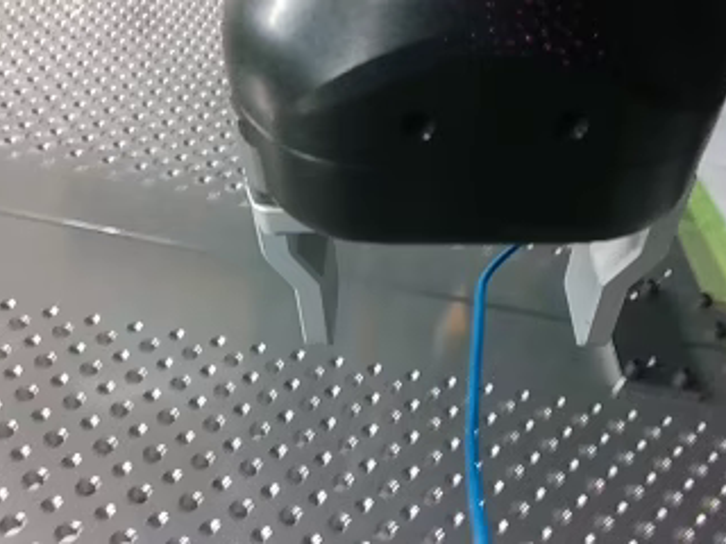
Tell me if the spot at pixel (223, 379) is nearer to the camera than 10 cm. No
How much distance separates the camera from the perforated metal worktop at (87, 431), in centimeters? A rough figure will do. 30
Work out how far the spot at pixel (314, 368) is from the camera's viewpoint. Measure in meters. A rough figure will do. 0.35
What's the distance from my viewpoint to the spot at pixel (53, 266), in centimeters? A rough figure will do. 37
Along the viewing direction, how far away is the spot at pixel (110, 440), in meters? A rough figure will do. 0.30
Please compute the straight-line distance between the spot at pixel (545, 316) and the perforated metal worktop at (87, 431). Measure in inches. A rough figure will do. 10
